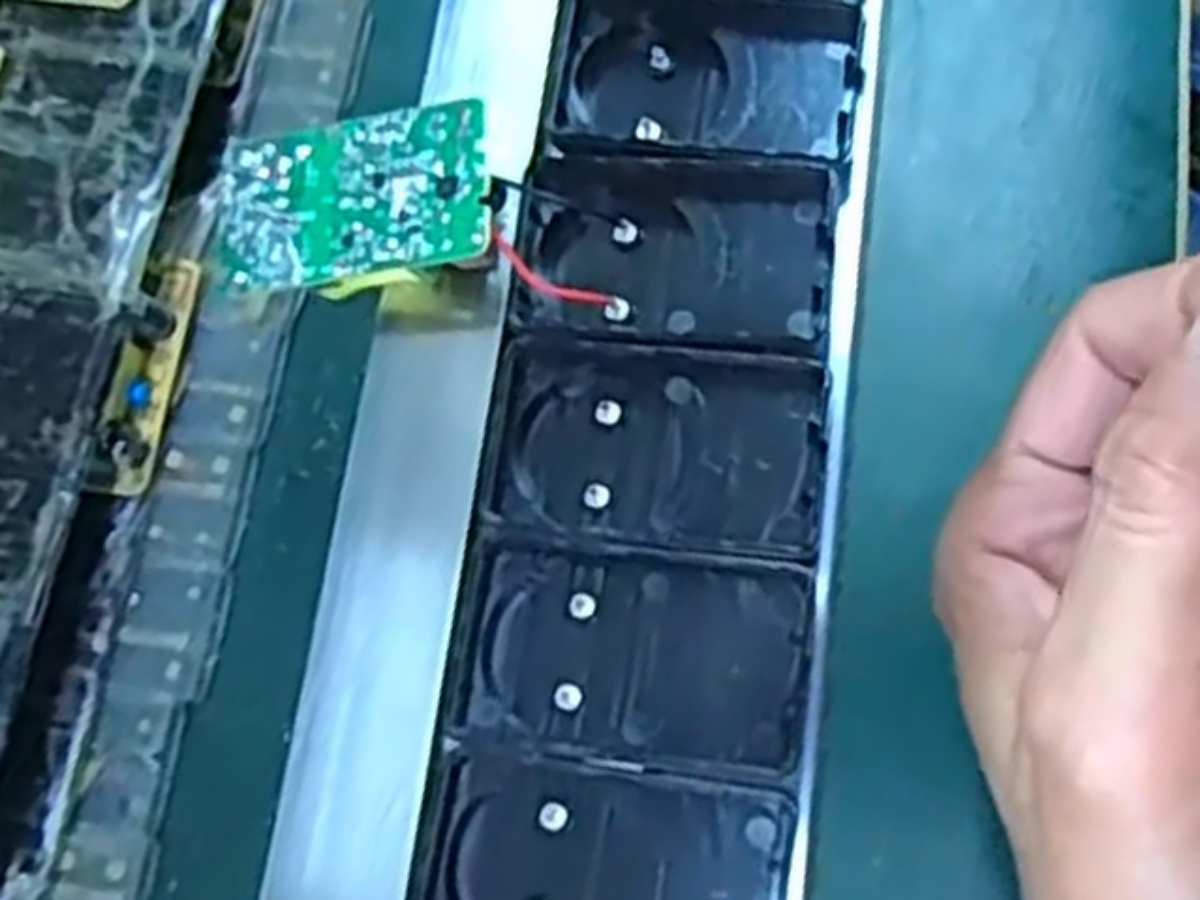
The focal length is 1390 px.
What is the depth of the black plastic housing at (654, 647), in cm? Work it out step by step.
Opposite edges: (465, 636), (810, 670)
Physical size ~ 7.3 cm
Size in pixels = sqrt((810 - 465)**2 + (670 - 636)**2) = 347 px
Distance = focal length * physical size / size in pixels = 1390 * 7.3 / 347 = 29.2 cm
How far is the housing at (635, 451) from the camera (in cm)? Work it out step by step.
Opposite edges: (495, 434), (822, 466)
Physical size ~ 7.2 cm
Size in pixels = sqrt((822 - 495)**2 + (466 - 434)**2) = 329 px
Distance = focal length * physical size / size in pixels = 1390 * 7.2 / 329 = 30.4 cm
